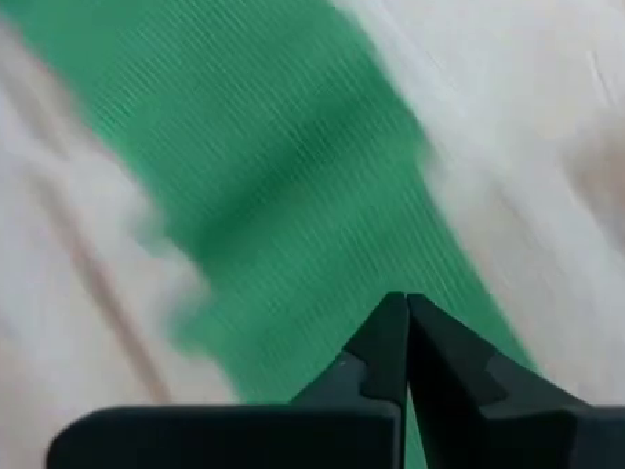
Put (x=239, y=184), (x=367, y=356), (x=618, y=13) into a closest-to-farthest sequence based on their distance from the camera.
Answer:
(x=367, y=356) < (x=618, y=13) < (x=239, y=184)

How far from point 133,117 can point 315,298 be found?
0.104 meters

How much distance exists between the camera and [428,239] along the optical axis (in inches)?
5.80

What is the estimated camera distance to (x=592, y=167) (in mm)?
129

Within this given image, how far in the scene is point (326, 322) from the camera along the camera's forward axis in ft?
0.526

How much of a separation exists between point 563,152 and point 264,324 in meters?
0.119

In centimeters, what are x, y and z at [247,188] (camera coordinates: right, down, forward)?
(-2.3, -1.7, 17.1)

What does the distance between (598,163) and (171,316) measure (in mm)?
162

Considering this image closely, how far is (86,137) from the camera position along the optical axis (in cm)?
19.7

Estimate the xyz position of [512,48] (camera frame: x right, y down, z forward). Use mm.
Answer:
(65, -60, 138)

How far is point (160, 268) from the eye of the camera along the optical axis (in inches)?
7.28

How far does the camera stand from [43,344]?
0.675ft

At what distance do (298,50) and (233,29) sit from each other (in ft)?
0.092

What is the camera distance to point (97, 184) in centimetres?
19.5

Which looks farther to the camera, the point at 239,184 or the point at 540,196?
the point at 239,184

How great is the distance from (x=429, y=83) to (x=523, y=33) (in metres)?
0.033

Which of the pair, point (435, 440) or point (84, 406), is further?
point (84, 406)

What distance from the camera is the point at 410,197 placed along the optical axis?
0.149 metres

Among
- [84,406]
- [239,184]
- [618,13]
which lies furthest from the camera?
[84,406]

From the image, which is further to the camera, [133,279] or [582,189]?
[133,279]

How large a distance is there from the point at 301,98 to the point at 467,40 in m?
0.060

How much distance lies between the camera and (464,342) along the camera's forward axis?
0.075 meters

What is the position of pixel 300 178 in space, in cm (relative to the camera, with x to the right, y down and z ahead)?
(-0.4, -2.0, 16.4)
